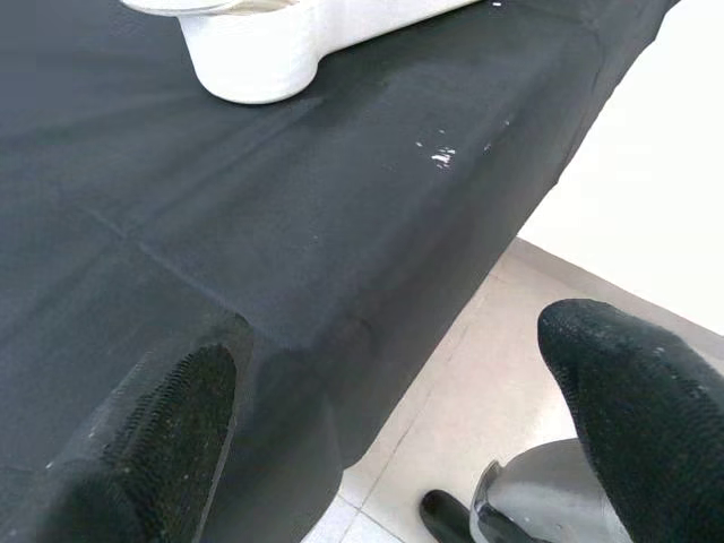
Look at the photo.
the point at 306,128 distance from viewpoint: 21.1 cm.
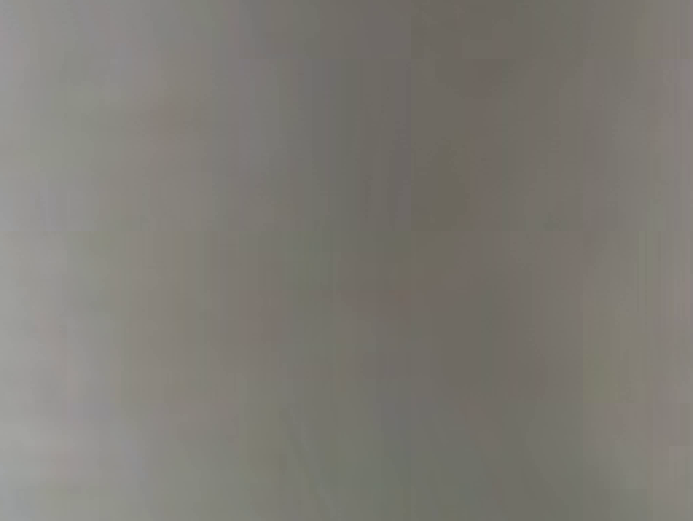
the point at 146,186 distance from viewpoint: 4.9 cm.
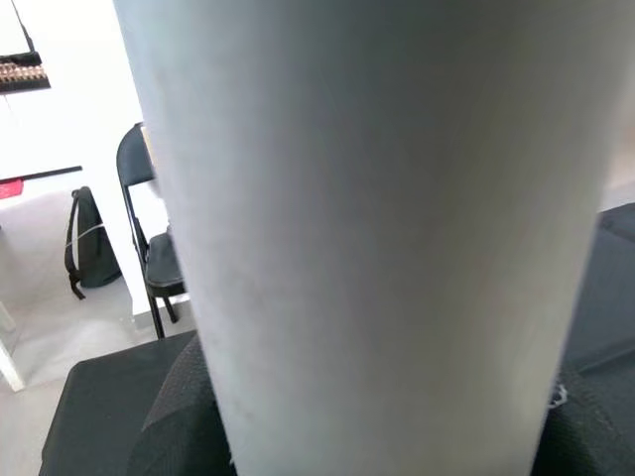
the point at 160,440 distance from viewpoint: 6.1 cm.
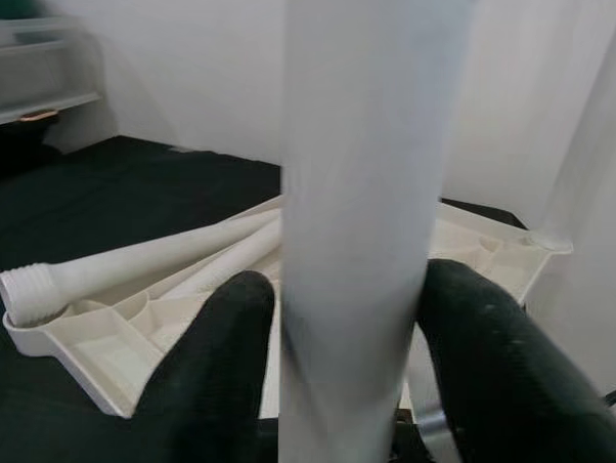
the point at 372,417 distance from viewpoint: 9.2 cm.
